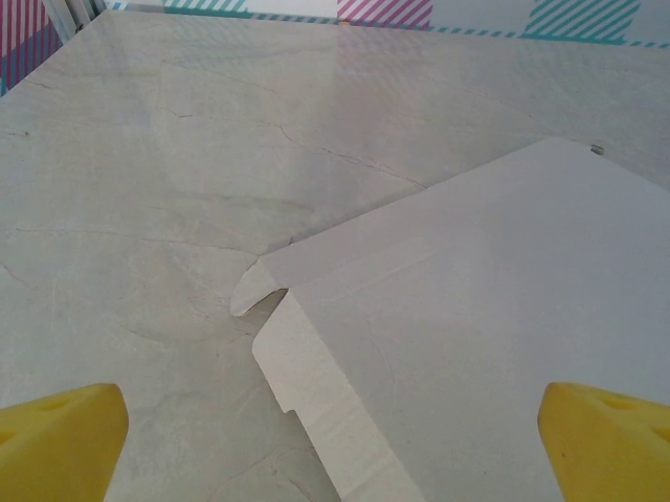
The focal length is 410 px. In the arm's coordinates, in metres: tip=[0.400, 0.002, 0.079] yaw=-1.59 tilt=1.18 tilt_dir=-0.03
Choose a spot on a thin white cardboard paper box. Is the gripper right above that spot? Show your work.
Thin white cardboard paper box: pixel (420, 334)
Spot straight below the gripper: (326, 474)
Gap right in the image ≈ 0.039 m
Gap up in the image ≈ 0.053 m
Image right, in the arm's axes = (cos(yaw), sin(yaw)) = (cos(-1.59), sin(-1.59)) = (-0.019, -1.000)
Image up, in the arm's axes = (-sin(yaw), cos(yaw)) = (1.000, -0.019)
Move = gap right · image right + gap up · image up = 0.039 · (-0.019, -1.000) + 0.053 · (1.000, -0.019) = (0.052, -0.040) m
Target = tip + move = (0.400, 0.002) + (0.052, -0.040) = (0.452, -0.038) m
Distance to move = √(0.052² + (-0.040)²) = 0.066 m
Lined up (within 0.02 m)? 0.066 ≥ 0.02, so no
